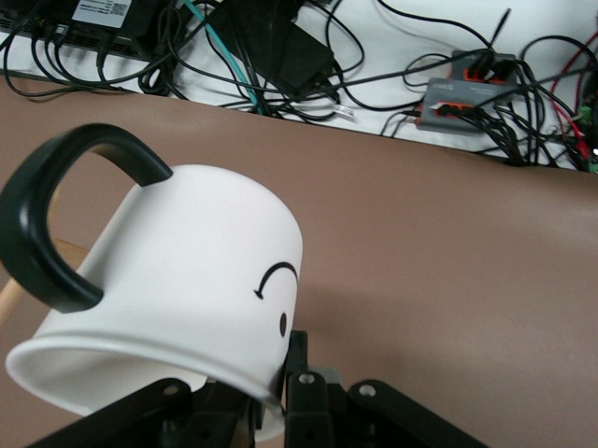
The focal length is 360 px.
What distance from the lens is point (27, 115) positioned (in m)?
0.509

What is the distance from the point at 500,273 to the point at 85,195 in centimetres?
55.1

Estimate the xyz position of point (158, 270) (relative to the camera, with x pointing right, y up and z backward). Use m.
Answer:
(-0.046, -0.014, -0.117)

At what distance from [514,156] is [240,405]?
1.667 feet

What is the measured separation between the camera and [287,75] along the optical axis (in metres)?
0.508

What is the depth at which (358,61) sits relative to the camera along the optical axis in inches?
21.67

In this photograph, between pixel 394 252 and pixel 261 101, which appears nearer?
pixel 394 252

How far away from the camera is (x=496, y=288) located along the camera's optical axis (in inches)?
17.83

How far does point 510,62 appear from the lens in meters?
0.485

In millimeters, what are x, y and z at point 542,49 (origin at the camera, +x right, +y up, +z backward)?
(373, 276, -556)

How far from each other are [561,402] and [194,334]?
0.486 m

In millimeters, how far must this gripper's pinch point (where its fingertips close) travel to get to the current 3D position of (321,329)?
280

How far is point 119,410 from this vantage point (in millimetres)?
101

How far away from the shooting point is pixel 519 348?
433mm

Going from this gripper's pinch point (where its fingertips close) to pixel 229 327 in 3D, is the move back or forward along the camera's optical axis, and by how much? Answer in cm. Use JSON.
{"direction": "back", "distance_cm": 4.9}

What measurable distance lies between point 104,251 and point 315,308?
34.1cm

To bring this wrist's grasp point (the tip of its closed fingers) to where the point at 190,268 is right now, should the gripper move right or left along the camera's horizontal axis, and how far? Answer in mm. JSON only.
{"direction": "left", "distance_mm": 27}

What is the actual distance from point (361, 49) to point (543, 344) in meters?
0.479

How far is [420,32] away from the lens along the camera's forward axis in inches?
22.22

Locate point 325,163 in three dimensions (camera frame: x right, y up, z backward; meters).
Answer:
(0.032, 0.088, -0.495)

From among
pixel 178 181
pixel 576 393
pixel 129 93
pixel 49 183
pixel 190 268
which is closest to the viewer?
pixel 49 183

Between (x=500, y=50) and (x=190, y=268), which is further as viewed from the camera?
(x=500, y=50)

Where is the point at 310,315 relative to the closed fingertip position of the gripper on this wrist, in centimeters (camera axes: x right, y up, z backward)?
(2.1, -4.5, -27.6)

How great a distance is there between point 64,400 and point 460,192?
47.7cm

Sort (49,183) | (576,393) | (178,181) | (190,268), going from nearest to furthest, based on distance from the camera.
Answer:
(49,183), (190,268), (178,181), (576,393)

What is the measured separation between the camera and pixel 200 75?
0.540 m

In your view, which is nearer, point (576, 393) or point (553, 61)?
point (576, 393)
